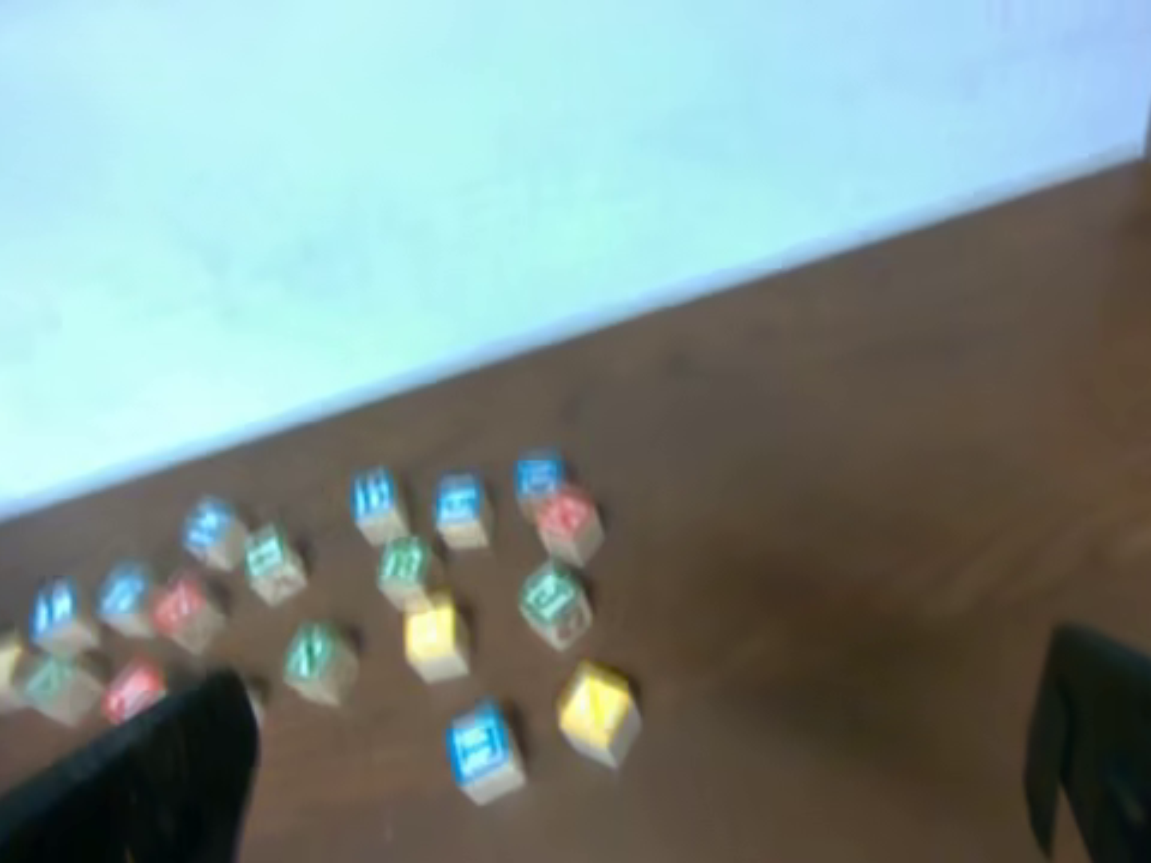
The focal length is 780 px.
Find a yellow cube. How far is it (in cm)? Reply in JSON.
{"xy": [432, 622], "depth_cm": 46.7}
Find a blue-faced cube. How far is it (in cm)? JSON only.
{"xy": [480, 746], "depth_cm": 40.7}
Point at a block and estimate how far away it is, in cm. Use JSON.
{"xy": [598, 710], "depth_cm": 40.7}
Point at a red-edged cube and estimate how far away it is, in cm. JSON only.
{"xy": [140, 672], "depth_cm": 48.7}
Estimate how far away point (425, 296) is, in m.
0.629
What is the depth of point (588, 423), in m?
0.603
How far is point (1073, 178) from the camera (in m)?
0.695
